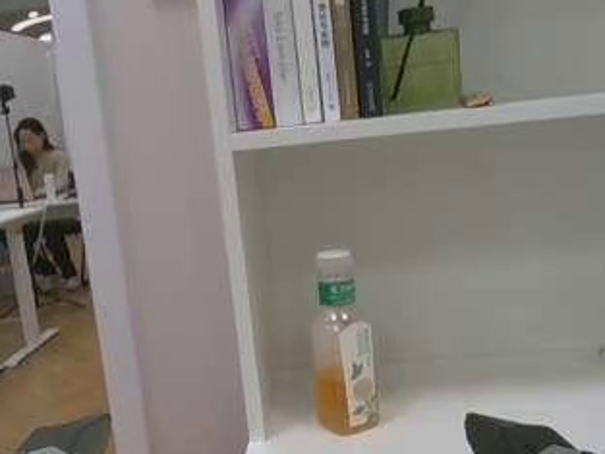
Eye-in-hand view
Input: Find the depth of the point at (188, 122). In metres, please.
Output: About 1.048 metres from the camera.
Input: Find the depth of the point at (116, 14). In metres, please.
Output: About 1.030 metres from the camera.
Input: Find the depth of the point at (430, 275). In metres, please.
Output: About 1.057 metres from the camera.
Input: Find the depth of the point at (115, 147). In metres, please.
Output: About 1.062 metres from the camera.
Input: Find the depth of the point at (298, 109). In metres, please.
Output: About 0.847 metres from the camera.
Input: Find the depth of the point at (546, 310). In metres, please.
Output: About 1.055 metres from the camera.
